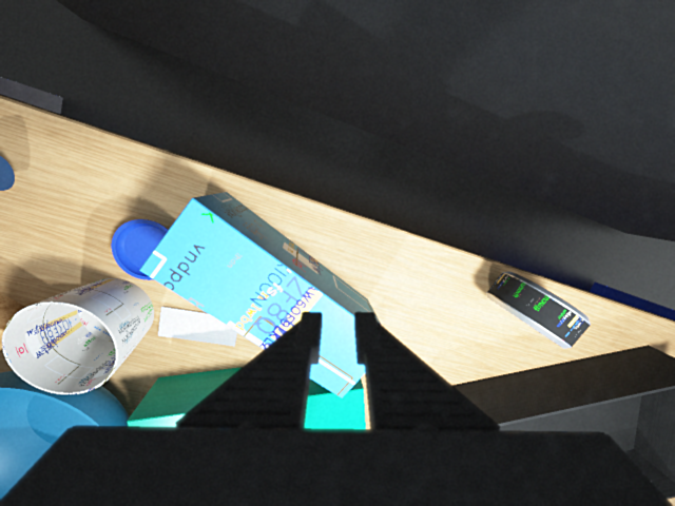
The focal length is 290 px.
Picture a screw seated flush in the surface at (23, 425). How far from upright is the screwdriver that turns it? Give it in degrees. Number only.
28

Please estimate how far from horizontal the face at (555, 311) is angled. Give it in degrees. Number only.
27

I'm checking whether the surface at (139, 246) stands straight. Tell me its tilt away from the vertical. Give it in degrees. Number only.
90

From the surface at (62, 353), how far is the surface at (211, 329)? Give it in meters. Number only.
0.122

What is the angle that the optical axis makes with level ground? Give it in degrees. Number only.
75

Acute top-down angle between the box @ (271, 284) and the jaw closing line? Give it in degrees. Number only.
39

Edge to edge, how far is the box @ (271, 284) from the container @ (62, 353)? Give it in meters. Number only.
0.062

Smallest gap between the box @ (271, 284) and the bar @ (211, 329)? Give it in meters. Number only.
0.036

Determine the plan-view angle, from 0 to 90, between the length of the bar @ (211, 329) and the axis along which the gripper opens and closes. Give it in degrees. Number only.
13

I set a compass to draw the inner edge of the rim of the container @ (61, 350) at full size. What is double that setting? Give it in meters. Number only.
0.077

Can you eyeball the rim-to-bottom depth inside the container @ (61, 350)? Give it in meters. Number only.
0.067

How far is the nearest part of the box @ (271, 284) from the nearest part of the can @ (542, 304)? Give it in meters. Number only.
0.119

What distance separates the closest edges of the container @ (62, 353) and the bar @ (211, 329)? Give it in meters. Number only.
0.007

